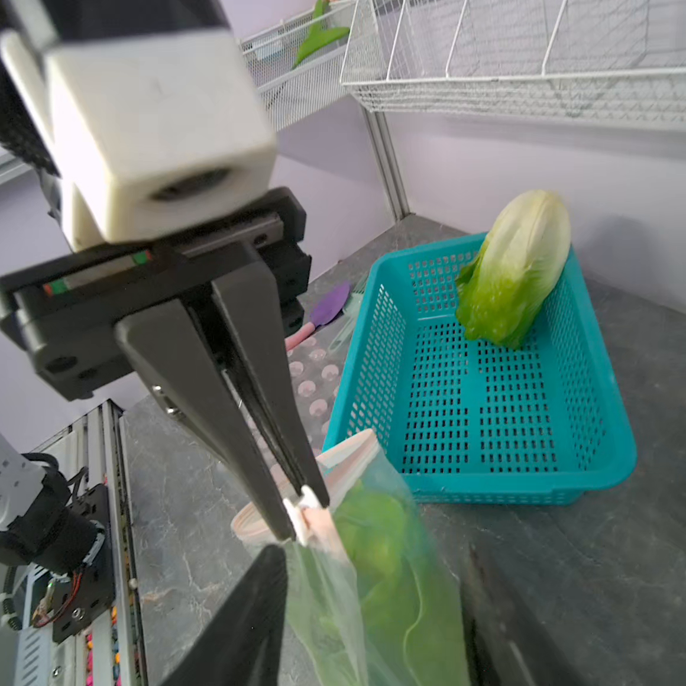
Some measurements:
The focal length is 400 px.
The sideways correction needed to align the end effector with the cabbage is 15.8 cm right.
The sideways correction needed to align the end effector with the teal basket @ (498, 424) is 14.9 cm right.
In the pointing direction, the distance still to close between the jaws and the cabbage is 39.0 cm.
